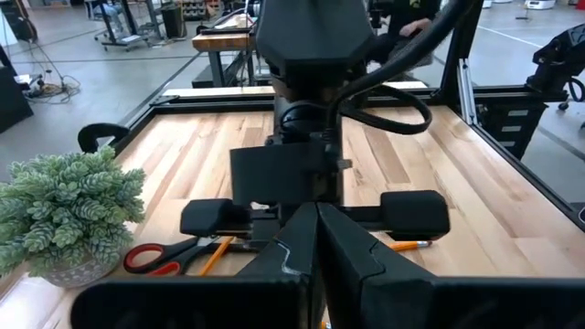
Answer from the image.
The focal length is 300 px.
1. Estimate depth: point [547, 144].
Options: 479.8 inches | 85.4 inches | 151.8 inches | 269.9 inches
85.4 inches
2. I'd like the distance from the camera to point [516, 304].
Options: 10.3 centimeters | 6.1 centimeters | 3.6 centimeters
3.6 centimeters
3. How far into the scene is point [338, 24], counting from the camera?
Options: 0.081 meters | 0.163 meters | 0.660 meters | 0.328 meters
0.163 meters
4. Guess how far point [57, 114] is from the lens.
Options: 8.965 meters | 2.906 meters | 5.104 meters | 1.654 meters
2.906 meters
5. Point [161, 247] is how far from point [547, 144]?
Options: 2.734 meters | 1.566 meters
2.734 meters
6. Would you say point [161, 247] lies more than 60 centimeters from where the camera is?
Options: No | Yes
No
